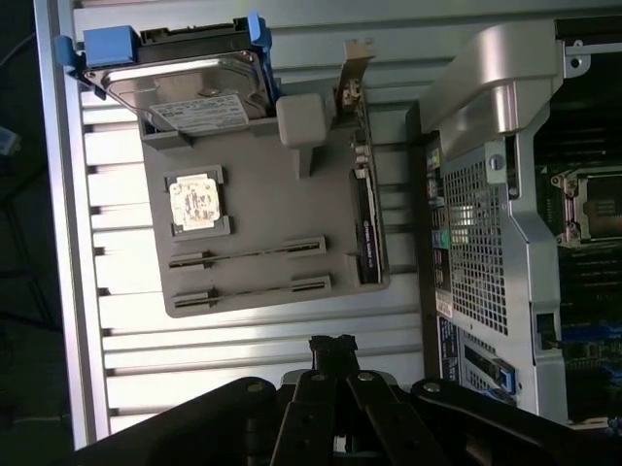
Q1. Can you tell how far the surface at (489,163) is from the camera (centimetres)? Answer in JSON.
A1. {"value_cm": 22}

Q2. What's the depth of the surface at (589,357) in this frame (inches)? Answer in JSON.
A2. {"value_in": 14}

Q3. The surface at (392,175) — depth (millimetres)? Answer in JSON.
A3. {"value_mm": 371}

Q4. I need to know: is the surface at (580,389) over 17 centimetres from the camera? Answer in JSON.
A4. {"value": true}

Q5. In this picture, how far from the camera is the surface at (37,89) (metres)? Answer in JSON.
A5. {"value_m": 1.16}

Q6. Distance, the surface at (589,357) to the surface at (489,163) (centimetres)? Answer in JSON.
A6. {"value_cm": 27}

